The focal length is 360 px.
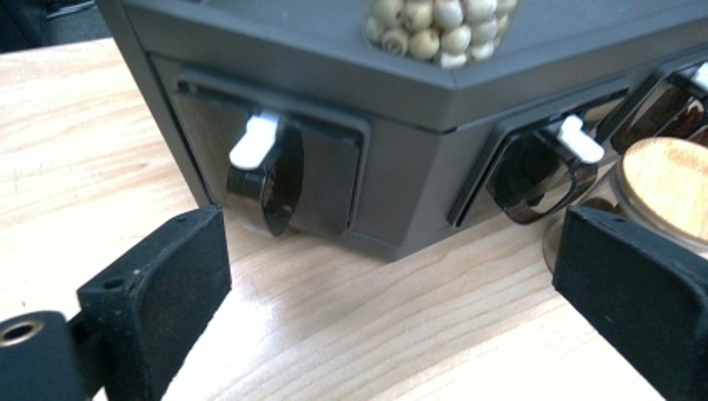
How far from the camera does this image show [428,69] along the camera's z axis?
11.4 cm

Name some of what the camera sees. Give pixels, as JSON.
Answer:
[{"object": "lidded jar", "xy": [667, 182]}]

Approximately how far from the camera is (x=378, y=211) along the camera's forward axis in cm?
17.3

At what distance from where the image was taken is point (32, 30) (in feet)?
4.415

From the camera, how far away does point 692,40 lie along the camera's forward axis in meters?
0.168

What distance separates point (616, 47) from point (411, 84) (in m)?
0.092

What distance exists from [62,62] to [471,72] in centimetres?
34.0

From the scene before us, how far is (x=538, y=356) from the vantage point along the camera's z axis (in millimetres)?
215

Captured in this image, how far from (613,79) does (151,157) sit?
0.277 meters

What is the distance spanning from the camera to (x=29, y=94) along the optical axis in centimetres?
27.3

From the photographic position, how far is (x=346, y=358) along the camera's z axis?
0.682 ft

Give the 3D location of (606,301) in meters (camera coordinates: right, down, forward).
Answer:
(0.057, 0.023, 0.081)

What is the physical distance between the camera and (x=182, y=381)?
192mm

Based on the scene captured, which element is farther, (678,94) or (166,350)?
(678,94)

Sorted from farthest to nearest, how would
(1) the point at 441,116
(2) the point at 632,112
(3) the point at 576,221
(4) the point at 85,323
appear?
(2) the point at 632,112 → (1) the point at 441,116 → (3) the point at 576,221 → (4) the point at 85,323

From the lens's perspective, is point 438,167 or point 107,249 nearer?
point 438,167

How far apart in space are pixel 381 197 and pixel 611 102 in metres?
0.122

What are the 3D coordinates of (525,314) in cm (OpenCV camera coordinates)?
(10.9, 7.3, 23.1)
